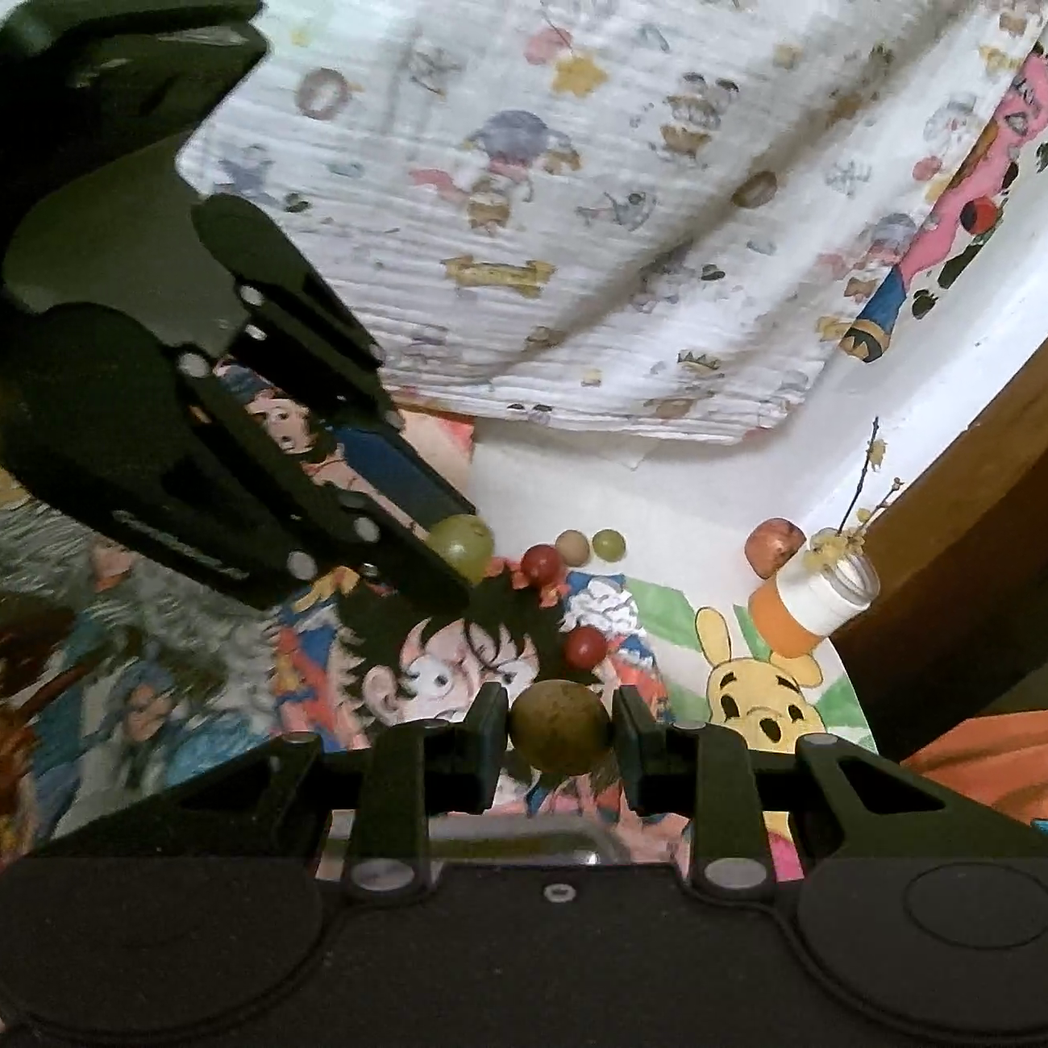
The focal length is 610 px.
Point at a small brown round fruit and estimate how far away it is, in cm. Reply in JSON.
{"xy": [559, 725], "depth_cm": 14.0}
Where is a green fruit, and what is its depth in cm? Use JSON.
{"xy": [461, 540], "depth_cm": 20.1}
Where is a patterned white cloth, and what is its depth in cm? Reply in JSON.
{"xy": [631, 216], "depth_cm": 34.4}
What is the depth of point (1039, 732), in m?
0.499
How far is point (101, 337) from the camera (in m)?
0.087
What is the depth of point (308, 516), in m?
0.133
